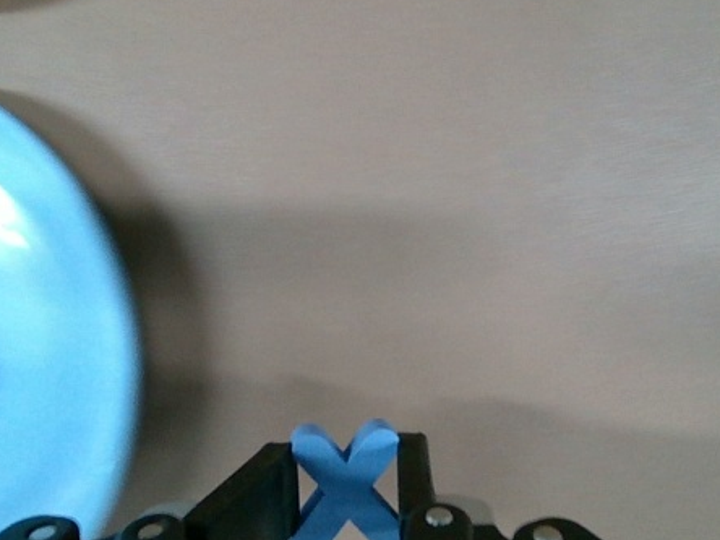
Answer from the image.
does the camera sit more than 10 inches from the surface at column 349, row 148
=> No
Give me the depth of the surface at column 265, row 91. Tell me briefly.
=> The estimated depth of the surface at column 265, row 91 from the camera is 8.2 inches.
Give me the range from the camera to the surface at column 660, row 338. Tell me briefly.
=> From the lens, the surface at column 660, row 338 is about 7.8 inches away.
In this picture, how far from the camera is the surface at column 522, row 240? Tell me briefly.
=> The camera is separated from the surface at column 522, row 240 by 7.9 inches.
